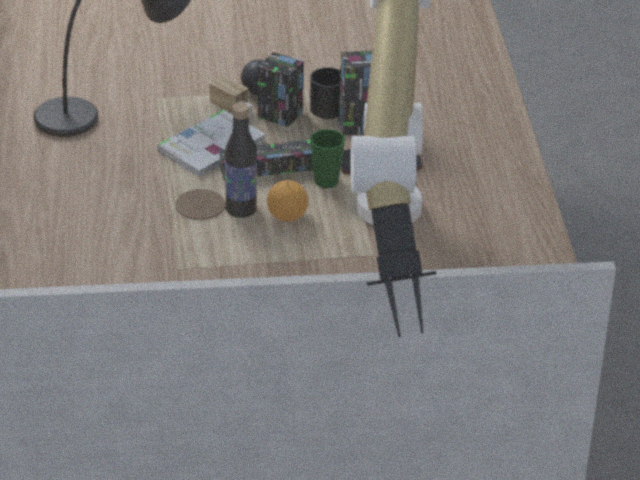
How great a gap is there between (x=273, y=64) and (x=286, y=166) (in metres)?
0.229

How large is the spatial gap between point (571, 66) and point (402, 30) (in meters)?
2.314

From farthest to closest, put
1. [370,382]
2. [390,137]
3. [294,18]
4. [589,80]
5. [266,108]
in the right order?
[589,80] → [294,18] → [266,108] → [370,382] → [390,137]

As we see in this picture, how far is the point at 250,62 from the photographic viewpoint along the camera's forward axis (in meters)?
3.871

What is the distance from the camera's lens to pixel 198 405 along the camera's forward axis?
3.333 meters

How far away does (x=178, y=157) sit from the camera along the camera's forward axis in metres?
3.692

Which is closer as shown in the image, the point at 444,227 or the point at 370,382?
the point at 370,382

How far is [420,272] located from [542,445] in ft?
1.841

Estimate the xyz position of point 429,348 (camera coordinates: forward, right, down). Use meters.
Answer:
(3.304, 0.191, 0.190)

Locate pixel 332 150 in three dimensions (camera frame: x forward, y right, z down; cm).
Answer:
(358.2, 2.4, -17.0)

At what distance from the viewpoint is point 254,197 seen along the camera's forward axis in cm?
355.4

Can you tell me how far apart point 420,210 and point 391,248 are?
1.670 ft

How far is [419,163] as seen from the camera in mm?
3704

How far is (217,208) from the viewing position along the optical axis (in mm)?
3582

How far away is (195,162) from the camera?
3.680m

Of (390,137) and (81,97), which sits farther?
(81,97)

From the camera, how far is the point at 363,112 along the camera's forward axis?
3765 millimetres
